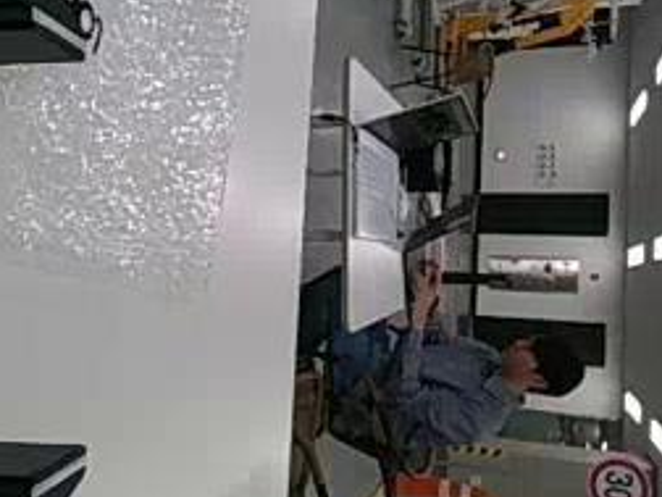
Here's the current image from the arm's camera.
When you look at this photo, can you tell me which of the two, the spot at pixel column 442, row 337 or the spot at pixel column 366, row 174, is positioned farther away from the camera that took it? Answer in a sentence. That would be the spot at pixel column 442, row 337.
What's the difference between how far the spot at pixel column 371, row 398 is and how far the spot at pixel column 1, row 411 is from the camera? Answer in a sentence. That's about 152 centimetres.
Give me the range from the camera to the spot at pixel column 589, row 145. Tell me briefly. 726 centimetres from the camera.
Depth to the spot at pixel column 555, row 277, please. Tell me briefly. Close to 746 centimetres.
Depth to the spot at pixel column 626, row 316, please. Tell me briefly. Around 735 centimetres.
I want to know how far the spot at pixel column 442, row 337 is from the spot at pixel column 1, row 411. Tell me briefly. Approximately 186 centimetres.
